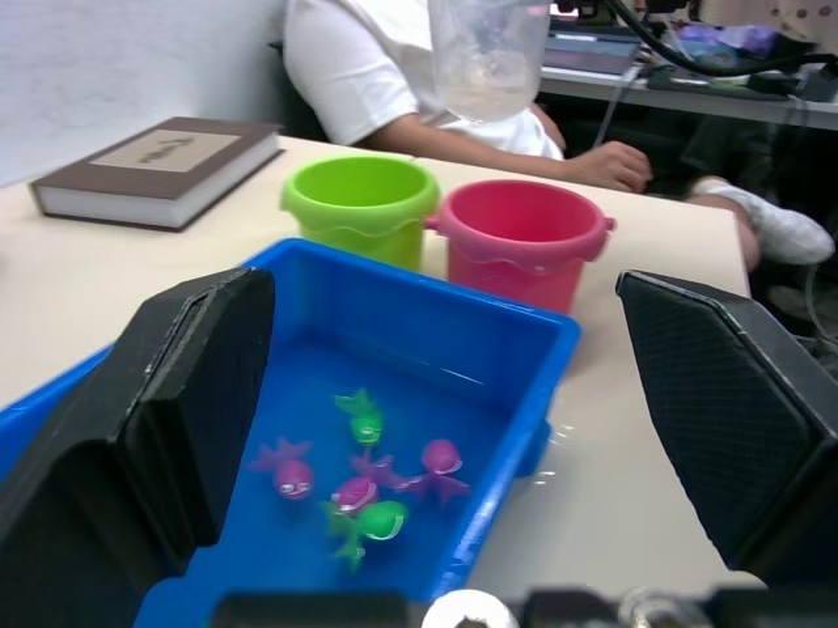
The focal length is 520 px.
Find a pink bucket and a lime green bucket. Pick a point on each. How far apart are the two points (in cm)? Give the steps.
Pink bucket: at (525, 251), depth ≈ 30.6 cm
Lime green bucket: at (364, 223), depth ≈ 33.9 cm
Difference across the image ≈ 10.2 cm
Depth difference = 33.9 - 30.6 = 3.3 cm
Total distance = sqrt(difference across the image^2 + depth difference^2) = sqrt(10.2^2 + 3.3^2) = 10.7 cm
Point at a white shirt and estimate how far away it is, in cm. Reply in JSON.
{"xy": [359, 62], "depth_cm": 85.7}
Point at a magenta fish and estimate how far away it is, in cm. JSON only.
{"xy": [292, 474], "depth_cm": 25.5}
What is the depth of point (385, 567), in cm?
22.5
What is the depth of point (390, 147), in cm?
88.6
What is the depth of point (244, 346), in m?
0.079
